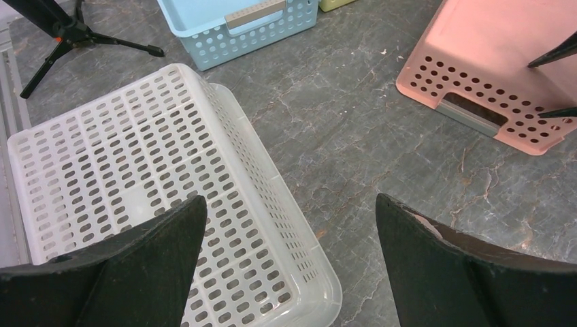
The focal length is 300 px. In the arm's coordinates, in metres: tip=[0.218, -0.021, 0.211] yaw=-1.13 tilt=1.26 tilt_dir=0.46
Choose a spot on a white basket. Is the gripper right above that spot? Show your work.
White basket: pixel (141, 150)
Going straight down, the gripper lands at: (301, 241)
Offset right in the picture ≈ -0.148 m
Offset up in the picture ≈ 0.078 m
Picture right, in the arm's axes = (cos(yaw), sin(yaw)) = (cos(-1.13), sin(-1.13)) = (0.427, -0.904)
Picture up, in the arm's axes = (-sin(yaw), cos(yaw)) = (0.904, 0.427)
Move = offset right · picture right + offset up · picture up = -0.148 · (0.427, -0.904) + 0.078 · (0.904, 0.427) = (0.007, 0.167) m
Target = tip + move = (0.218, -0.021) + (0.007, 0.167) = (0.225, 0.146) m
Distance to move = √(0.007² + 0.167²) = 0.167 m
Lined up (within 0.02 m)? 0.167 ≥ 0.02, so no
